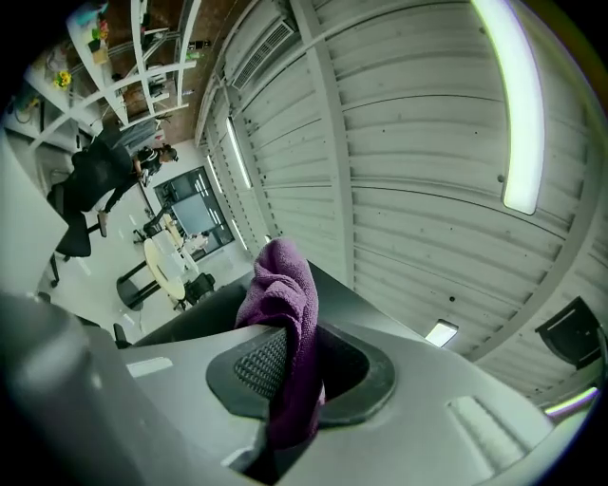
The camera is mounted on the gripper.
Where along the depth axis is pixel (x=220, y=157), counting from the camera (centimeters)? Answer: It's roughly 337 cm from the lens.
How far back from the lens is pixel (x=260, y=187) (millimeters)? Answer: That's 2645 mm.
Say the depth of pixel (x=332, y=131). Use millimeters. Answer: Close to 980 mm.
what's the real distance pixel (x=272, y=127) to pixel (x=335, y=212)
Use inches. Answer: Just about 61 in.
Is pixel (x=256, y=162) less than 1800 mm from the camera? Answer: no
